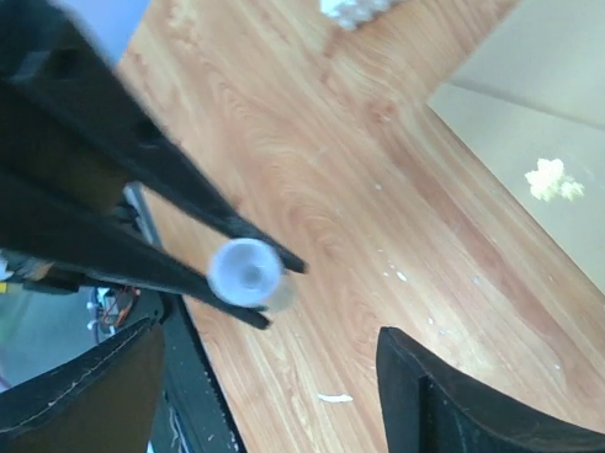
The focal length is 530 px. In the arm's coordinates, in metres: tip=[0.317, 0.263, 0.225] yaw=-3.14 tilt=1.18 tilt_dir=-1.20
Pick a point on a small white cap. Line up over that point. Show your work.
Small white cap: pixel (245, 270)
Going straight down, the gripper lands at: (531, 344)
Error right in the picture ~ -0.004 m
Error up in the picture ~ 0.018 m
Picture right, in the arm's axes = (cos(yaw), sin(yaw)) = (cos(-3.14), sin(-3.14)) = (-1.000, -0.002)
Picture up, in the arm's axes = (-sin(yaw), cos(yaw)) = (0.002, -1.000)
Move = error right * picture right + error up * picture up = -0.004 * (-1.000, -0.002) + 0.018 * (0.002, -1.000) = (0.004, -0.018) m
Target = tip + move = (0.317, 0.263) + (0.004, -0.018) = (0.321, 0.245) m
Distance to move = sqrt(0.004**2 + (-0.018)**2) = 0.018 m
Lined up before the move (within 0.02 m)? 0.018 < 0.02, so yes
